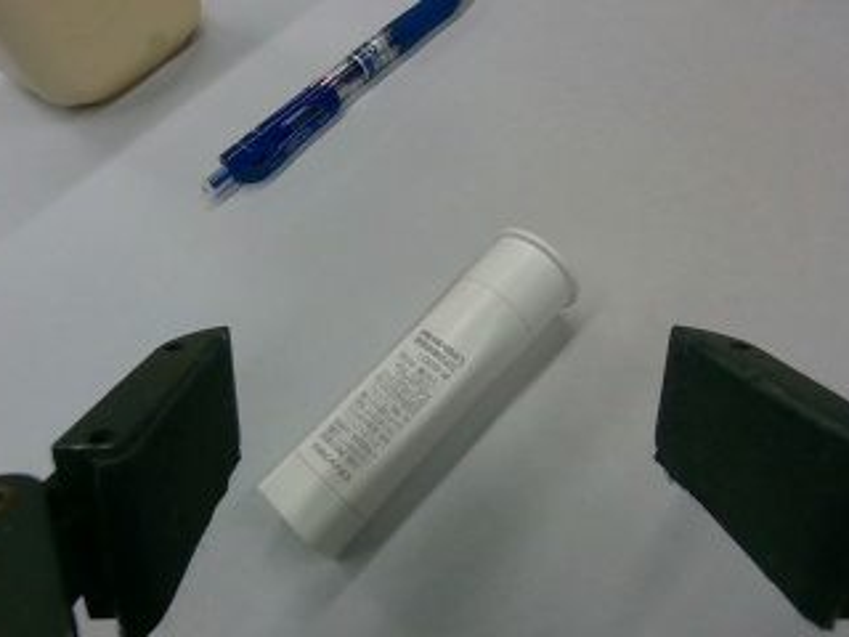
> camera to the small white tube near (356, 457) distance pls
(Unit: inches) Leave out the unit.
4.9
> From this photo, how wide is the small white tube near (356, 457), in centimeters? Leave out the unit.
2.1
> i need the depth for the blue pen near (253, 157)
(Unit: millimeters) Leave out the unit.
203
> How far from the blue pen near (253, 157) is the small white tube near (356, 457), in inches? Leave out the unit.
4.9
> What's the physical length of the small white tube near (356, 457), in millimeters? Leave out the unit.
87
